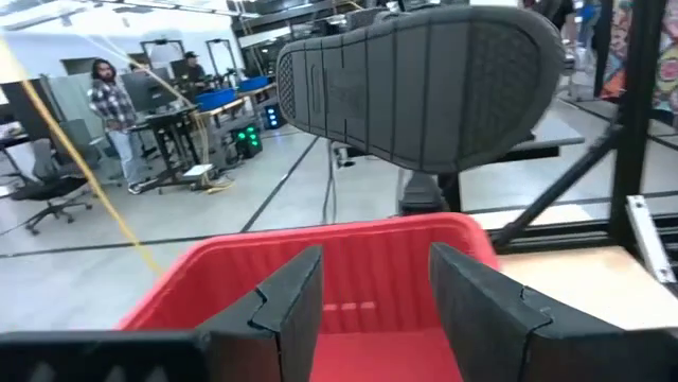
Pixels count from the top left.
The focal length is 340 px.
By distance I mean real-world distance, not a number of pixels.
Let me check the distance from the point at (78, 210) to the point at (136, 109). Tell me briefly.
Somewhere around 1.63 metres.

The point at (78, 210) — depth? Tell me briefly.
Looks like 4.42 metres.

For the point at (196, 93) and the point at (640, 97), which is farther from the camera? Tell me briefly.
The point at (196, 93), I'd say.

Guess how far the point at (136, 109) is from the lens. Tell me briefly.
It's roughly 3.98 metres from the lens.

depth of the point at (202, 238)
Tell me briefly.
Estimated at 3.07 metres.

